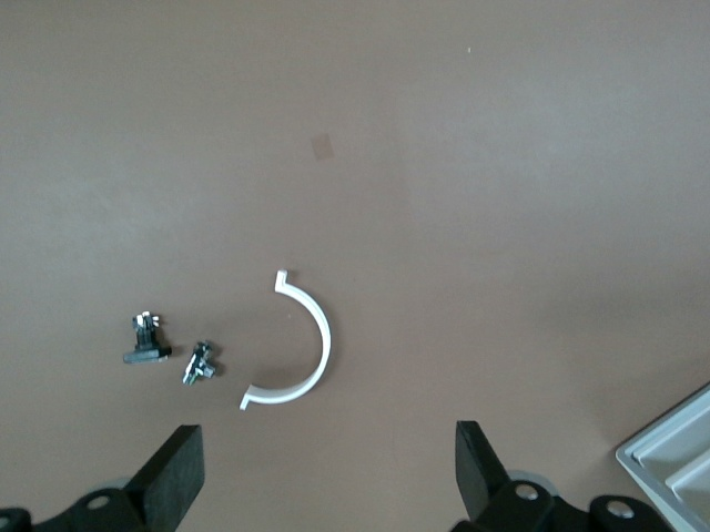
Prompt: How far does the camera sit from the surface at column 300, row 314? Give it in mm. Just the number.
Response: 572

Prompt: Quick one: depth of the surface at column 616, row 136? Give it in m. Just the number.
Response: 0.526

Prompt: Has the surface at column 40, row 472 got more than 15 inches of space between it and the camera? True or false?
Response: True.

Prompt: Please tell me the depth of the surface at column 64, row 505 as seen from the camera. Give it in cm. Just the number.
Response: 62.2

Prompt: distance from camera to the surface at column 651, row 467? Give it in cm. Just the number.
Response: 54.4

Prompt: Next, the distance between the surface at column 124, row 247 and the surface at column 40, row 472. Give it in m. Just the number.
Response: 0.358

